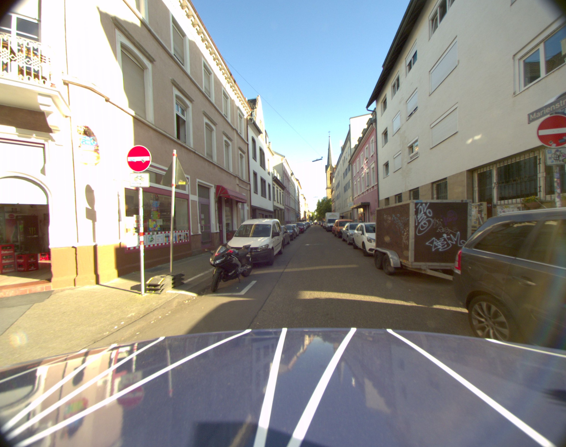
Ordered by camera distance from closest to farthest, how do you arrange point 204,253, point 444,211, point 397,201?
point 444,211 → point 204,253 → point 397,201

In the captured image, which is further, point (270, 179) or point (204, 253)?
point (270, 179)

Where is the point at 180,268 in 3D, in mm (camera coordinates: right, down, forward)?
(-3879, 1725, 7744)

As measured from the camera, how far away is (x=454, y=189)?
888cm

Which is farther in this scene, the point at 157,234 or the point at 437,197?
the point at 437,197

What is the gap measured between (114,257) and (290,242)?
11112mm

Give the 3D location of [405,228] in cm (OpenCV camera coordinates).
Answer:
(303, 14, 499)

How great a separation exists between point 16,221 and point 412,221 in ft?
46.6

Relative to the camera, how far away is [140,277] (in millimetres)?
6477

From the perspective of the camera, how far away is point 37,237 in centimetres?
869

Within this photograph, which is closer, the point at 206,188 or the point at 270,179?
the point at 206,188

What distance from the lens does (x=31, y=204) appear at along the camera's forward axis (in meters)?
4.88

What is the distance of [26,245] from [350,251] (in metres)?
14.6

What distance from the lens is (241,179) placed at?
1709 cm

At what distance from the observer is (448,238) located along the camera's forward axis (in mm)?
4665

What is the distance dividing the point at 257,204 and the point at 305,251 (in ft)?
33.0

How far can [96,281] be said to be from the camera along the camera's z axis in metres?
5.29

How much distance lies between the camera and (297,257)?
34.3 ft

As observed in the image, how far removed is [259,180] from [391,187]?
12.5m

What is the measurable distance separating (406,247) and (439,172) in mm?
7476

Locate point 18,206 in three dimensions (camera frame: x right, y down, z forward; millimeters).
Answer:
(-6085, -388, 4762)

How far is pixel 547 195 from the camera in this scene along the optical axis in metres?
5.70

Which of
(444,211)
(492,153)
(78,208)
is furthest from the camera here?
(492,153)
